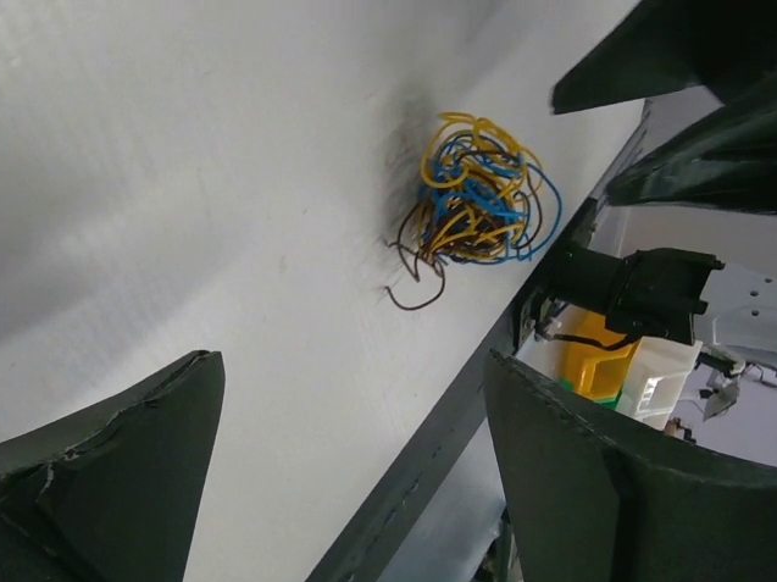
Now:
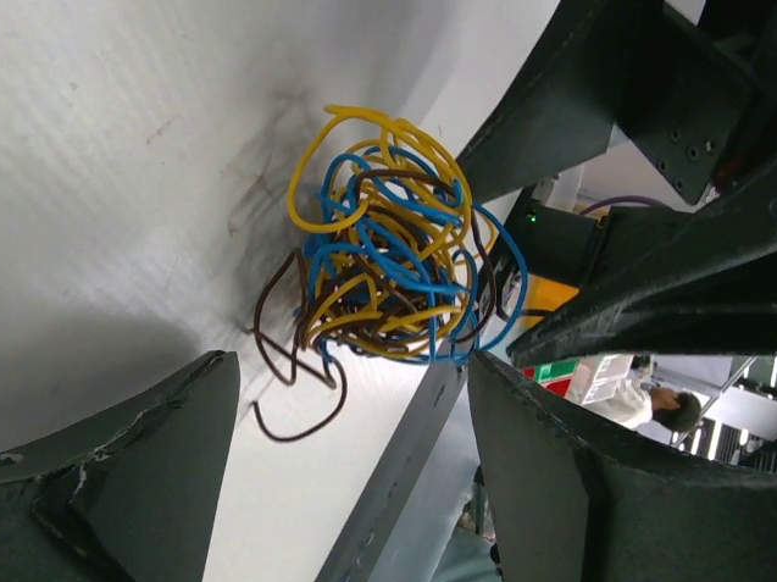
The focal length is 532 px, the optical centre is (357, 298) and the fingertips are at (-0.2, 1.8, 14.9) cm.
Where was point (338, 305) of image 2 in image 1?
[450, 229]
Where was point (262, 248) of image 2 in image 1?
[396, 195]
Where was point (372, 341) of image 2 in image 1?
[469, 250]
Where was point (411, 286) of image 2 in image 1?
[495, 213]
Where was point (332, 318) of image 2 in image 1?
[446, 237]
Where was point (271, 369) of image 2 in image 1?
[405, 266]
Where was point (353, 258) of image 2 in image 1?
[460, 200]
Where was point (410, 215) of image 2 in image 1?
[491, 174]
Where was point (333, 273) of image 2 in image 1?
[448, 211]
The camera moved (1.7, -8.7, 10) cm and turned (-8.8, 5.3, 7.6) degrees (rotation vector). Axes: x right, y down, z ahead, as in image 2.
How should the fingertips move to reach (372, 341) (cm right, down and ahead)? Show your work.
In image 1: (469, 250)
Lens distortion: small
With the camera's turn undone = (469, 250) rotated by (8.8, -5.3, -7.6) degrees = (408, 156)
Parallax in y = 156 - 341 = -185 px
Pixels from centre = 156 - 298 = -142 px
Depth = (focal length × move down - pixels from centre × move ahead) / parallax = (532 × (-8.7) - (-142) × 10) / (-185) = (-4628.4 - (-1420)) / (-185) = -3208.4 / (-185) = 17.3 cm
Right of the camera = (x - centre x) × depth / focal length = (372 - 357) × 17.3 / 532 = 0.5 cm
Down from the camera = (y - centre y) × depth / focal length = (341 - 298) × 17.3 / 532 = 1.4 cm
From the fingertips = (right, down, depth) - fingertips = (0.5, 1.4, 17.3) - (-0.2, 1.8, 14.9) = (0.7, -0.4, 2.4) cm
Between the fingers? no
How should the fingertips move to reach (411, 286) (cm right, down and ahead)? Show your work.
In image 1: (495, 213)
Lens distortion: small
With the camera's turn undone = (495, 213) rotated by (8.8, -5.3, -7.6) degrees = (430, 114)
Parallax in y = 114 - 286 = -172 px
Pixels from centre = 114 - 298 = -184 px
Depth = (focal length × move down - pixels from centre × move ahead) / parallax = (532 × (-8.7) - (-184) × 10) / (-172) = (-4628.4 - (-1840)) / (-172) = -2788.4 / (-172) = 16.2 cm
Right of the camera = (x - centre x) × depth / focal length = (411 - 357) × 16.2 / 532 = 1.6 cm
Down from the camera = (y - centre y) × depth / focal length = (286 - 298) × 16.2 / 532 = -0.4 cm
From the fingertips = (right, down, depth) - fingertips = (1.6, -0.4, 16.2) - (-0.2, 1.8, 14.9) = (1.8, -2.2, 1.3) cm
Between the fingers? no
